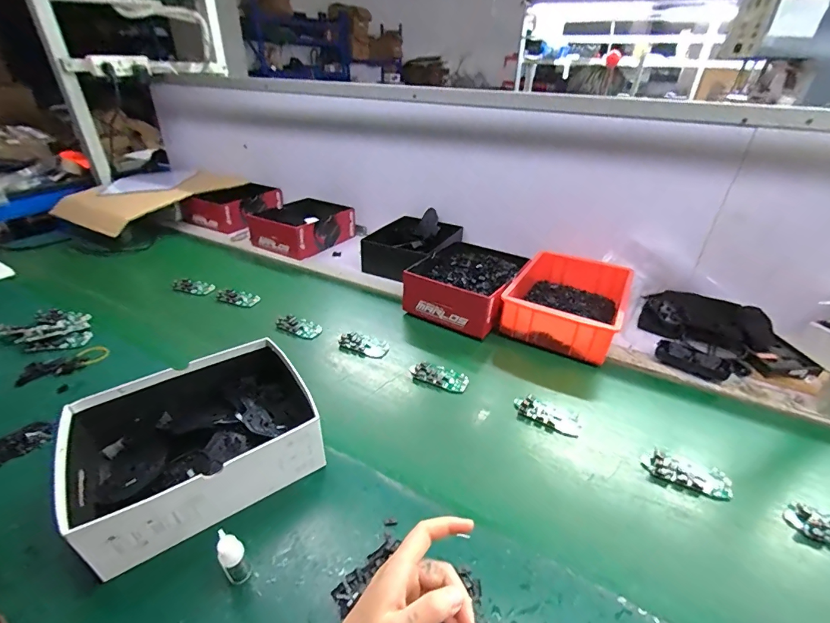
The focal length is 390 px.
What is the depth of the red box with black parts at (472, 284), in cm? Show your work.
Opposite edges: (403, 271), (500, 307)
Actual span ≈ 22.2 cm
Apparent span = √((500 − 403)² + (307 − 271)²) = 103 px
Distance = focal length × actual span ÷ apparent span = 390 × 22.2 ÷ 103 = 84.1 cm
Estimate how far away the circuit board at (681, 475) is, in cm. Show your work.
Opposite edges: (641, 458), (732, 493)
Actual span ≈ 12.8 cm
Apparent span = √((732 − 641)² + (493 − 458)²) = 97 px
Distance = focal length × actual span ÷ apparent span = 390 × 12.8 ÷ 97 = 51.5 cm
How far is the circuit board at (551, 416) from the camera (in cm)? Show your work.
Opposite edges: (514, 400), (580, 431)
Actual span ≈ 11.0 cm
Apparent span = √((580 − 514)² + (431 − 400)²) = 73 px
Distance = focal length × actual span ÷ apparent span = 390 × 11.0 ÷ 73 = 58.8 cm
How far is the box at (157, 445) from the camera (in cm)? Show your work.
Opposite edges: (54, 515), (305, 384)
Actual span ≈ 34.9 cm
Apparent span = √((305 − 54)² + (515 − 384)²) = 283 px
Distance = focal length × actual span ÷ apparent span = 390 × 34.9 ÷ 283 = 48.1 cm
